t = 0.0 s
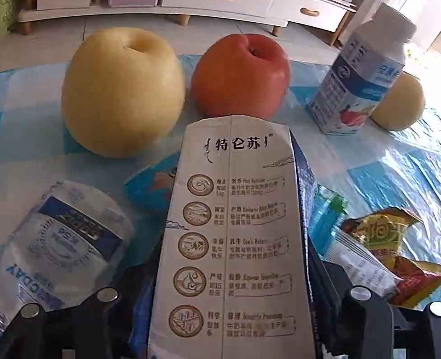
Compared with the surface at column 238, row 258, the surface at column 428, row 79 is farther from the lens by 182.9 cm.
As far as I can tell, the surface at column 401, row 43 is 17.7 cm from the camera.
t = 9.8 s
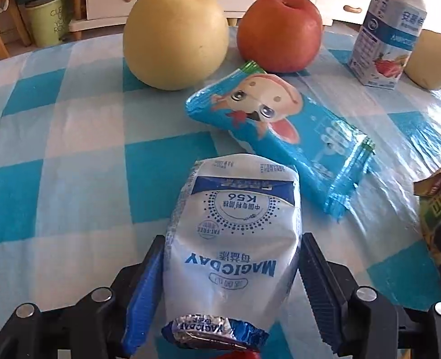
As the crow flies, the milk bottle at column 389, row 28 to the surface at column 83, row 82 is 27.5 cm.
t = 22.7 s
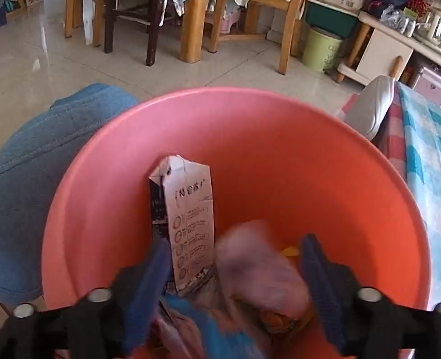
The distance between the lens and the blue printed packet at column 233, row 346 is 19.4 cm.
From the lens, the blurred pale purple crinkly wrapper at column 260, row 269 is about 22.7 cm away.
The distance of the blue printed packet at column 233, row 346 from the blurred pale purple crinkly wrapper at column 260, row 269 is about 7.0 cm.
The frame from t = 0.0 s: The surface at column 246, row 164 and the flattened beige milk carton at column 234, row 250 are 3.5 cm apart.
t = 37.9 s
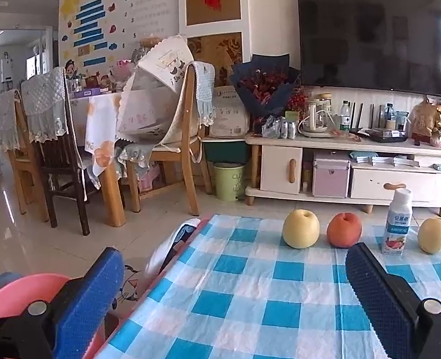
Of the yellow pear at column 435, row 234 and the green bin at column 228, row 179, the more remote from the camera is the green bin.
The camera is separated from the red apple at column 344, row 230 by 53.8 cm.
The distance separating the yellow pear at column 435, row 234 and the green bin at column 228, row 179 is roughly 149.6 cm.
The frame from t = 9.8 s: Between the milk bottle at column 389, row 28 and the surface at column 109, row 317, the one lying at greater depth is the milk bottle at column 389, row 28.
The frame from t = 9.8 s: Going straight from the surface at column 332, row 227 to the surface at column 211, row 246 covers 7.8 cm.
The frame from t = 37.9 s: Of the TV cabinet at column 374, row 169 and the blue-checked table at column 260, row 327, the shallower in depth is the blue-checked table.
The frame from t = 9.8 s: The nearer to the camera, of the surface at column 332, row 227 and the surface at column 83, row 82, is the surface at column 332, row 227.
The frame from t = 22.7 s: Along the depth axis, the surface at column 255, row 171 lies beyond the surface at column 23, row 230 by 7.1 cm.
